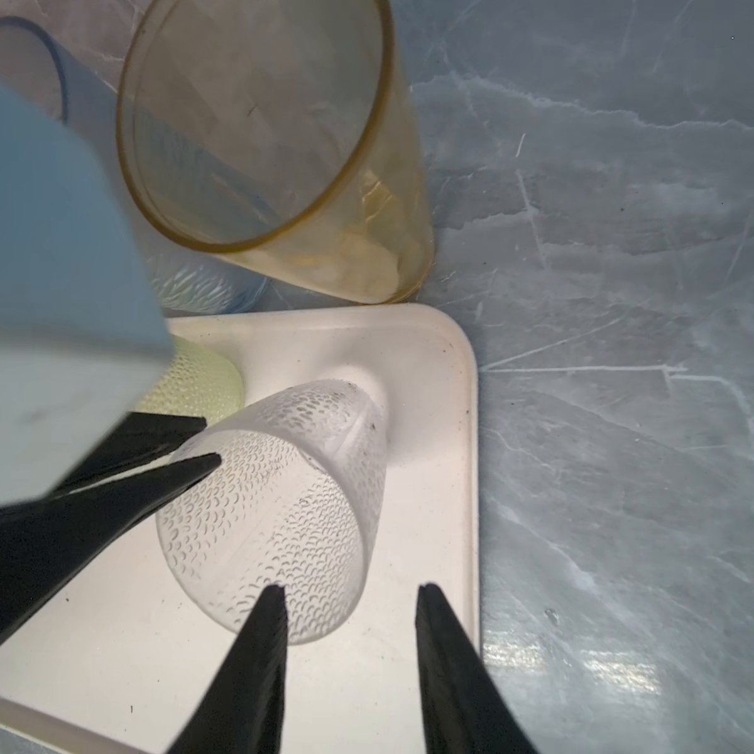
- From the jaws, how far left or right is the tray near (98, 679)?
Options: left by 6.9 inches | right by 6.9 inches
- left by 6.9 inches
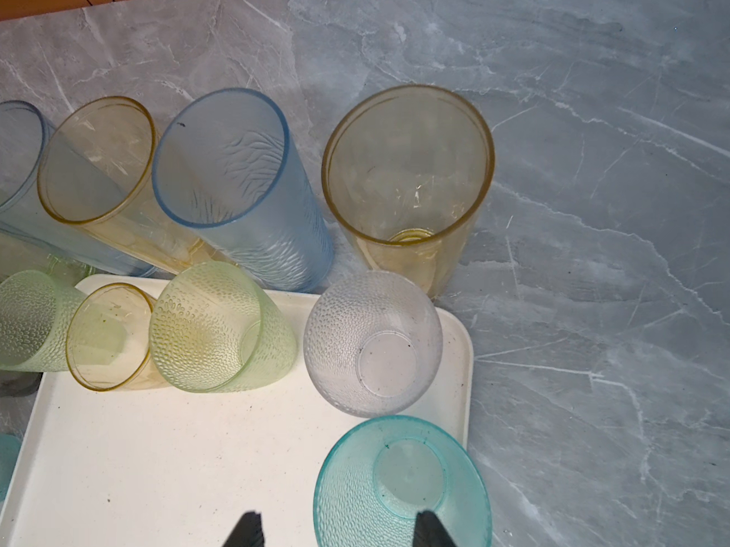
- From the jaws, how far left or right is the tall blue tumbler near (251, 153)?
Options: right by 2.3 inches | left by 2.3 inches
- left by 2.3 inches
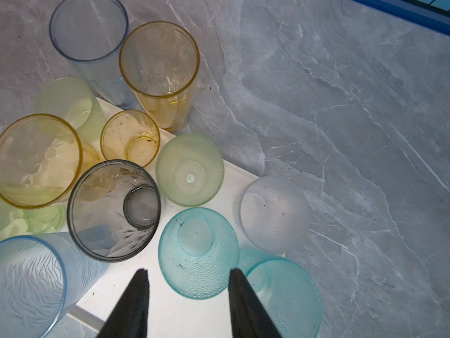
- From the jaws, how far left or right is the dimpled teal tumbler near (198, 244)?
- Right by 0.3 inches.
